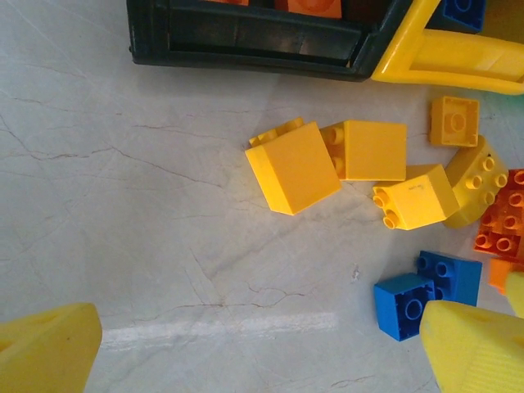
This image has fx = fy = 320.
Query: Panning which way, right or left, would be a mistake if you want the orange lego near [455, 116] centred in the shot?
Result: left
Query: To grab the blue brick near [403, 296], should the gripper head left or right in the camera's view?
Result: right
